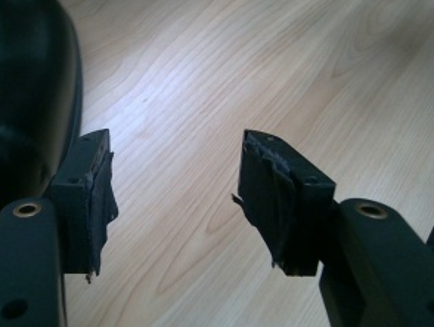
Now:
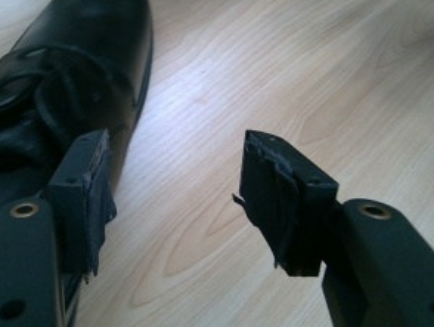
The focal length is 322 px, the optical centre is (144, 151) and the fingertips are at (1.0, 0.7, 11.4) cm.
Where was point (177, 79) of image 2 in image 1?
[116, 111]
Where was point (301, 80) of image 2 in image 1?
[255, 99]
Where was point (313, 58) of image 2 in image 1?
[266, 72]
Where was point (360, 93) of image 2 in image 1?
[318, 108]
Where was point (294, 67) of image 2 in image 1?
[246, 84]
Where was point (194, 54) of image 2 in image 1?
[134, 80]
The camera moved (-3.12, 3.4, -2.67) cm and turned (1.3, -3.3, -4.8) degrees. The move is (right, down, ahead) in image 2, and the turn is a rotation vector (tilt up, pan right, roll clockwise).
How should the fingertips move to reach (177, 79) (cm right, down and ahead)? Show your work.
In image 1: (116, 111)
Lens distortion: small
Without the rotation = (116, 111) rotated by (-1.3, 3.3, 4.8) degrees = (138, 117)
Disparity in x = 138 − 177 = -39 px
Pixels from centre = 138 − 144 = -6 px
Depth = (focal length × move right − pixels from centre × move ahead) / disparity = (322 × (-3.12) − (-6) × (-2.67)) / (-39) = (-1004.64 − 16.02) / (-39) = -1020.66 / (-39) = 26.2 cm
Right of the camera = (x − centre x) × depth / focal length = (177 − 144) × 26.2 / 322 = 2.7 cm
Down from the camera = (y − centre y) × depth / focal length = (79 − 151) × 26.2 / 322 = -5.9 cm
From the fingertips = (right, down, depth) − fingertips = (2.7, -5.9, 26.2) − (1.0, 0.7, 11.4) = (1.7, -6.6, 14.8) cm
Between the fingers? no
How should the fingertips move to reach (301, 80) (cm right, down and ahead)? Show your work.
In image 1: (255, 99)
Lens distortion: small
Without the rotation = (255, 99) rotated by (-1.3, 3.3, 4.8) degrees = (280, 116)
Disparity in y = 116 − 80 = 36 px
Pixels from centre = 116 − 151 = -35 px
Depth = (focal length × move down − pixels from centre × move ahead) / disparity = (322 × 3.4 − (-35) × (-2.67)) / 36 = (1094.8 − 93.45) / 36 = 1001.35 / 36 = 27.8 cm
Right of the camera = (x − centre x) × depth / focal length = (301 − 144) × 27.8 / 322 = 13.6 cm
Down from the camera = (y − centre y) × depth / focal length = (80 − 151) × 27.8 / 322 = -6.1 cm
From the fingertips = (right, down, depth) − fingertips = (13.6, -6.1, 27.8) − (1.0, 0.7, 11.4) = (12.6, -6.8, 16.4) cm
Between the fingers? no
